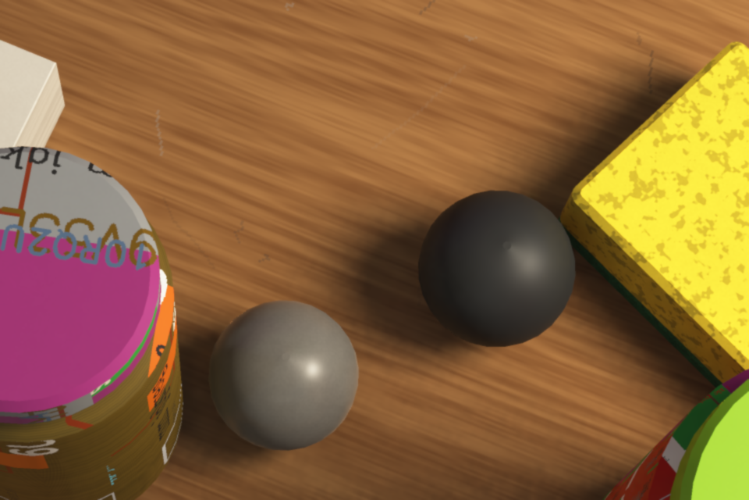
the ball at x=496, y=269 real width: 4 cm
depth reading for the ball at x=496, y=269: 53 cm
